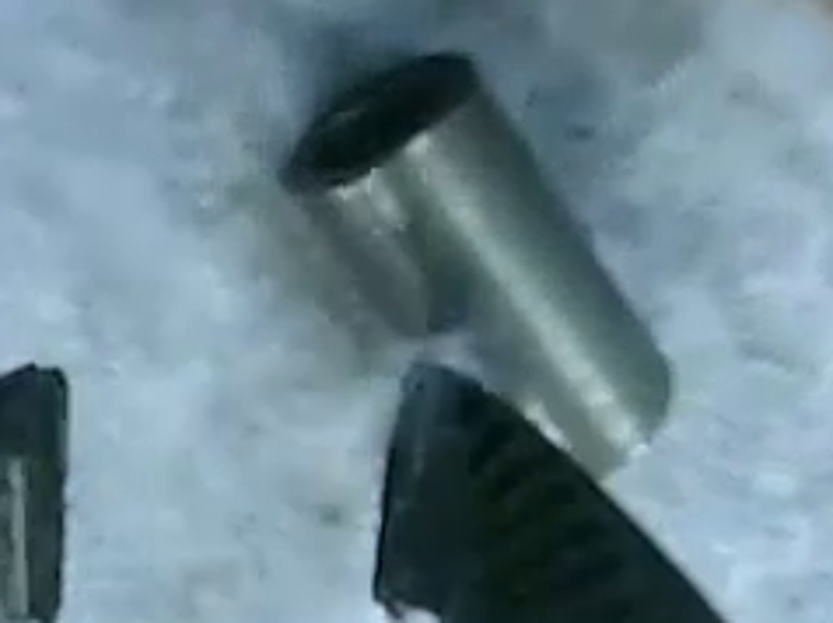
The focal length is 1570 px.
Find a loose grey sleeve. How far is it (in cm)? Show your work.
Position in the image: (481, 264)
Endpoints: (352, 85), (609, 470)
Apparent size = √((609 - 352)² + (470 - 85)²) = 463 px
Physical size ≈ 3.8 cm
Distance from the camera = focal length × physical size / apparent size = 1570 × 3.8 / 463 = 12.9 cm
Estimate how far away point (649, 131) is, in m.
0.13
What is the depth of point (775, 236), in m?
0.14
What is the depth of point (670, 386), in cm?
13.2
